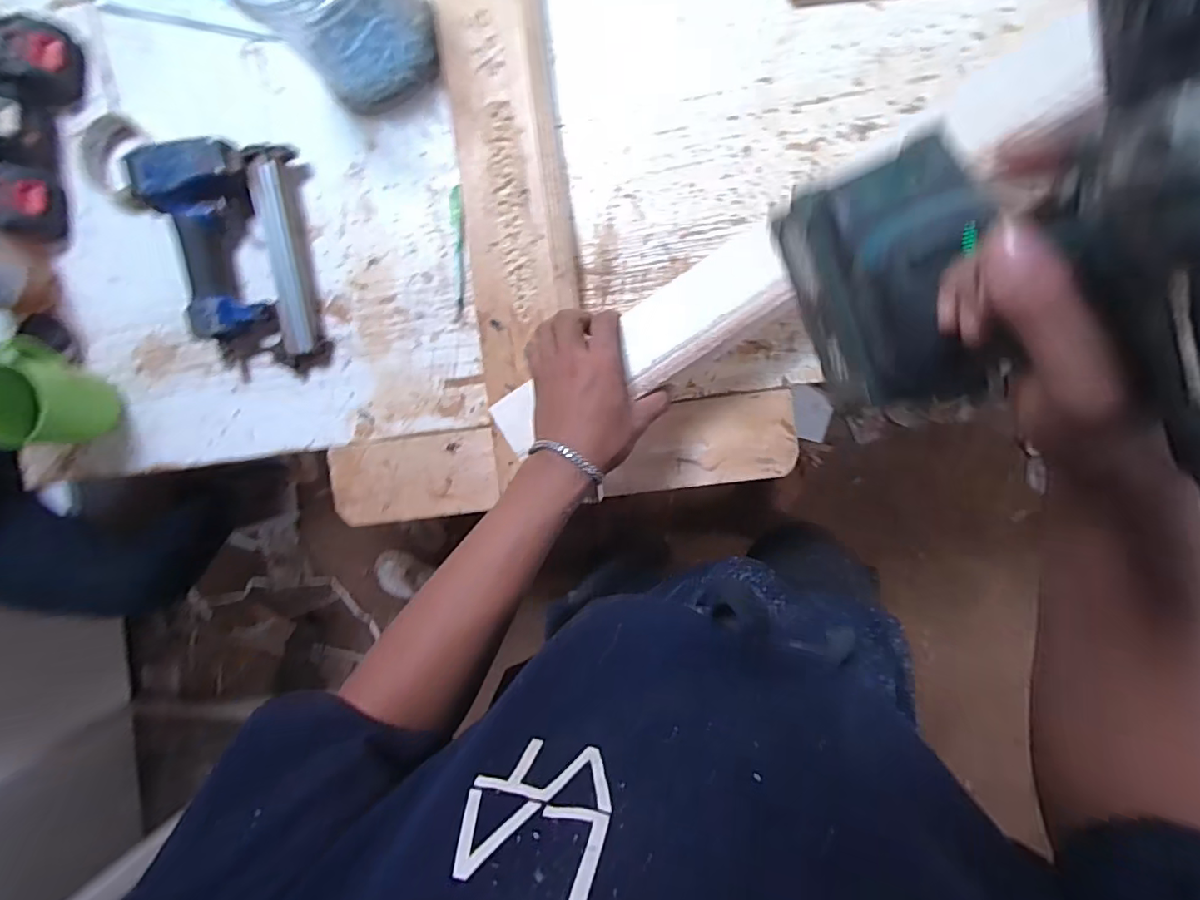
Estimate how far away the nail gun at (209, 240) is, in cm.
57.2
